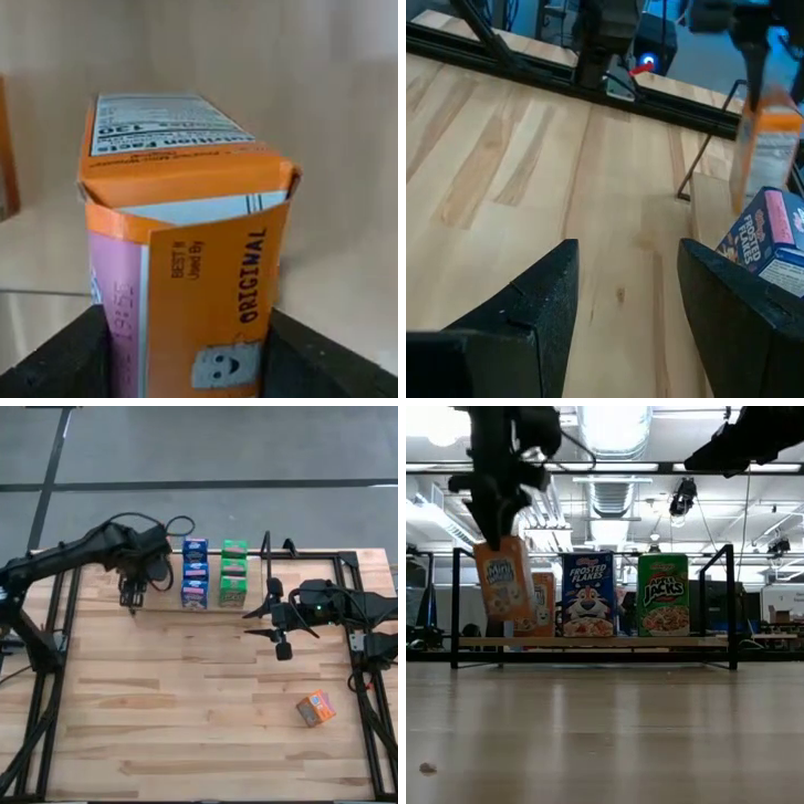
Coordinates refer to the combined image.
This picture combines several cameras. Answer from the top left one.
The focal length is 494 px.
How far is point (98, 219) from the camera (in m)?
0.08
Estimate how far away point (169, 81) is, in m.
0.23
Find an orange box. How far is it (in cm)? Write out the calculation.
Position in the image: (183, 287)
Opposite edges: (93, 291), (276, 291)
Size in the image = 276 − 93 = 183 px
True size ≈ 3.3 cm
Distance from the camera = focal length × true size ÷ size in the image = 494 × 3.3 ÷ 183 = 8.9 cm
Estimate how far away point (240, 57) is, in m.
0.21
